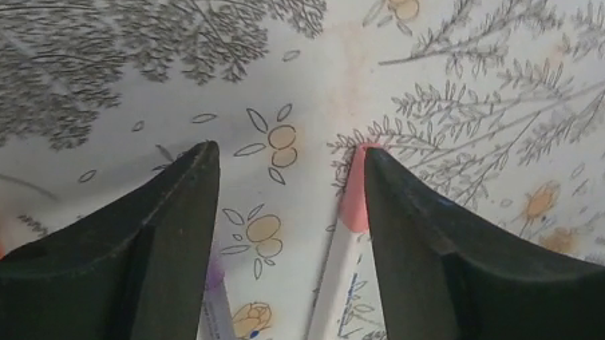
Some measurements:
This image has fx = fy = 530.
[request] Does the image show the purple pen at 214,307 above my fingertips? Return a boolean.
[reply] False
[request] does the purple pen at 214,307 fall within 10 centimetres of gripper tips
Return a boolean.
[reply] True
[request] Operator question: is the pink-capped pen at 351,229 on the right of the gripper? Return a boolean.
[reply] True
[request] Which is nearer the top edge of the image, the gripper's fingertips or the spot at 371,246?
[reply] The gripper's fingertips
